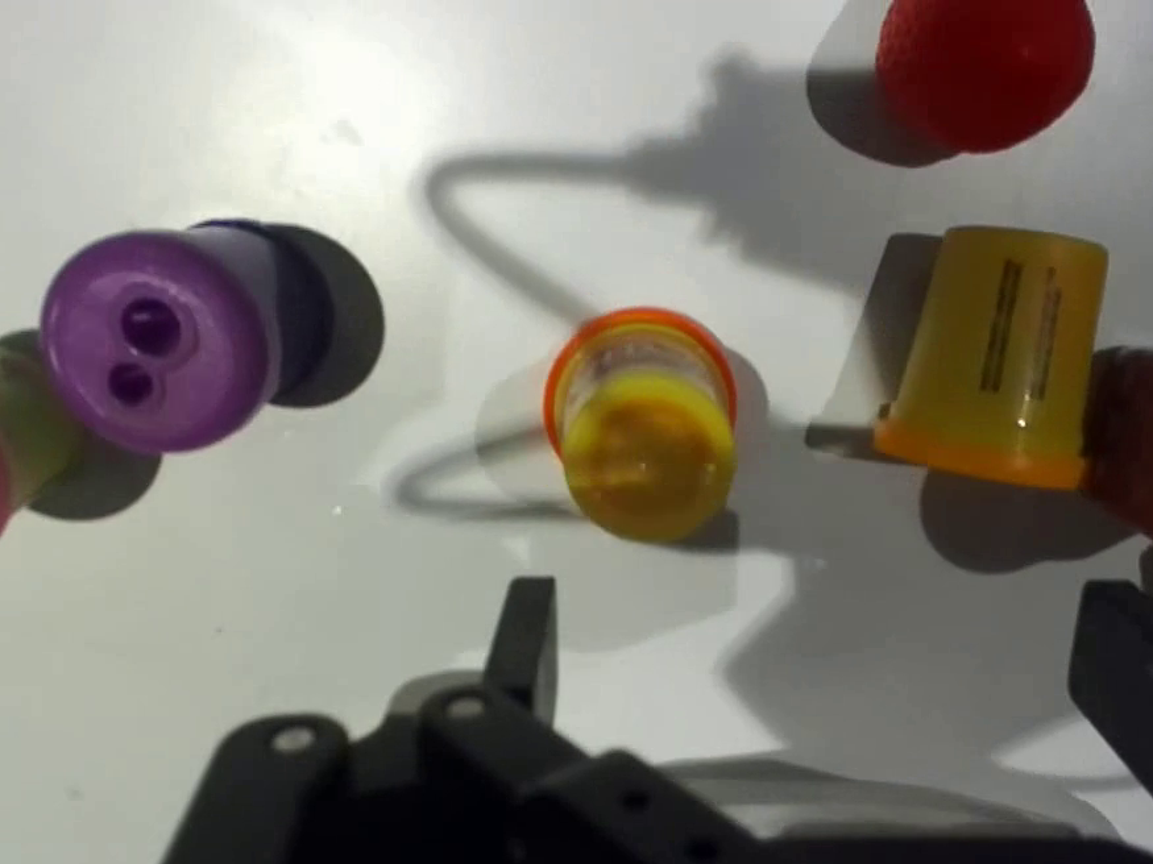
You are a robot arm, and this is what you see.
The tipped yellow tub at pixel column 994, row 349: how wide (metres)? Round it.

0.04

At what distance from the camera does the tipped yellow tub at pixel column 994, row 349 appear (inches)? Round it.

9

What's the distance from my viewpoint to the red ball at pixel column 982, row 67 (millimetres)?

203

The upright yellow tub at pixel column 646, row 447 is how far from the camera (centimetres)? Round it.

20

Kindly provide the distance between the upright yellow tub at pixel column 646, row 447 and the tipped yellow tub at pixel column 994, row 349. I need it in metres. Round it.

0.08

